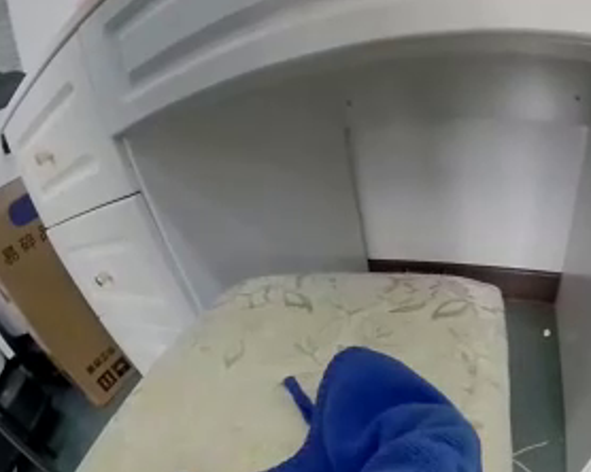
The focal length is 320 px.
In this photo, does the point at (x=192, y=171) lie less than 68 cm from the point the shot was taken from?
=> yes
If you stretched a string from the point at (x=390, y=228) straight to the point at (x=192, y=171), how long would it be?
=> about 60 cm
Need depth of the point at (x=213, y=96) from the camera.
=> about 37 cm
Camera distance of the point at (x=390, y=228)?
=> about 93 cm
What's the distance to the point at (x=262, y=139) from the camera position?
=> about 63 cm
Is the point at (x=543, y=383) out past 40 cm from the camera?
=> yes
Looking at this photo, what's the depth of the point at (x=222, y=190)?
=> about 55 cm
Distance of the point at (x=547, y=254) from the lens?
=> about 69 cm
